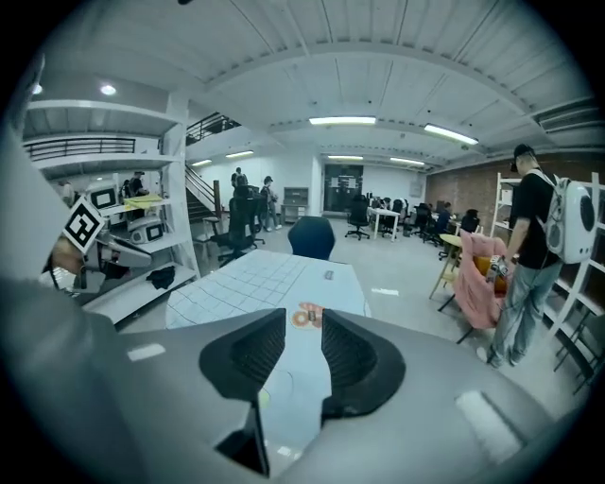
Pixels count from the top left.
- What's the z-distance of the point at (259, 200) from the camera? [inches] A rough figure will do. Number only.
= 73
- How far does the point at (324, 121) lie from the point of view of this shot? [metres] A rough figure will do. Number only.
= 2.24
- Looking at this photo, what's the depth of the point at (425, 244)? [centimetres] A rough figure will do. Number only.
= 346
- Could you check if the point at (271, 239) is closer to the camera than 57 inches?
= No
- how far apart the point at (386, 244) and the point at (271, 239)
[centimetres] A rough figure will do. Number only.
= 281
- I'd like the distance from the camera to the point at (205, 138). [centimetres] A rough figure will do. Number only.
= 348
